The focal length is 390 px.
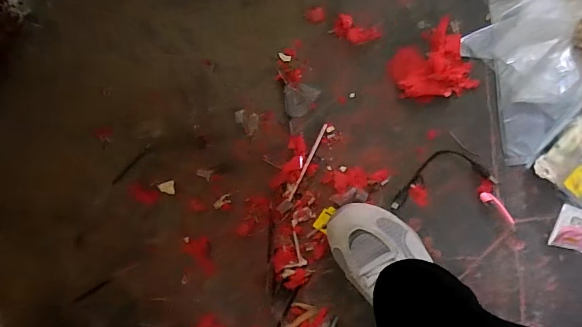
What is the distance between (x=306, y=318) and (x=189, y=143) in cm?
29.7

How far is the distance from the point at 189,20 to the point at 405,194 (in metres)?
0.400

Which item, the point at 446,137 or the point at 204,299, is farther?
the point at 204,299

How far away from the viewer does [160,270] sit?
61.0cm

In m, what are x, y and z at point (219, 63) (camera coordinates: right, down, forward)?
(-0.102, -0.144, 0.561)

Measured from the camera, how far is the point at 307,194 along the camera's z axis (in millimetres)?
538

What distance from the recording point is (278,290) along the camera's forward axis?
0.548 metres

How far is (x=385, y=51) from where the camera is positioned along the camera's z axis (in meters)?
0.517

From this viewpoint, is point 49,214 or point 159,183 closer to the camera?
point 159,183

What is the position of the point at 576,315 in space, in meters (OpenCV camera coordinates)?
(0.369, 0.197, 0.507)

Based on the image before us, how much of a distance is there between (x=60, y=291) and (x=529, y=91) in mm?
768

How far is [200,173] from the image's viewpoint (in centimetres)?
56.4

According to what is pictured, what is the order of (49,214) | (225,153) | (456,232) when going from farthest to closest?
(49,214) → (225,153) → (456,232)

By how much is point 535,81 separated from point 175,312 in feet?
1.913

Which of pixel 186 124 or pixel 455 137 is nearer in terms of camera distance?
pixel 455 137

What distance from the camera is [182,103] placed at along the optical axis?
57.1 cm

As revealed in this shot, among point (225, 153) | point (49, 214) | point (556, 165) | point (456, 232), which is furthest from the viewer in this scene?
point (49, 214)

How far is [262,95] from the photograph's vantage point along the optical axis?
54.9 centimetres

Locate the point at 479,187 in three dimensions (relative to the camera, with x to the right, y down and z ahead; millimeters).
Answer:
(240, 31, 498)

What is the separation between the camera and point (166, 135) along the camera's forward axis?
1.889ft

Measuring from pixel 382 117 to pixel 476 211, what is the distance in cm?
17.0

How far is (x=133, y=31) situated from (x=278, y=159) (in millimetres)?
311

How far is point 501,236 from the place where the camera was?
0.501m
